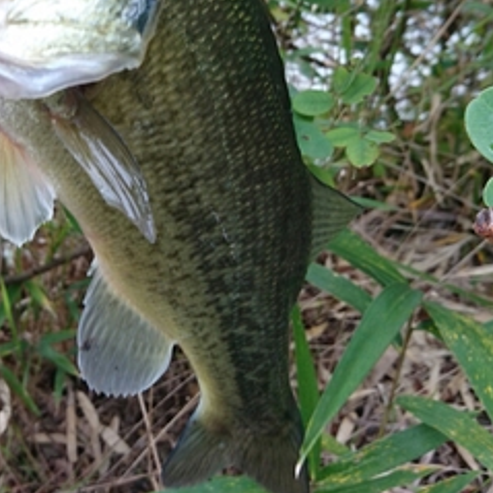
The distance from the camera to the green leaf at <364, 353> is 519 mm.
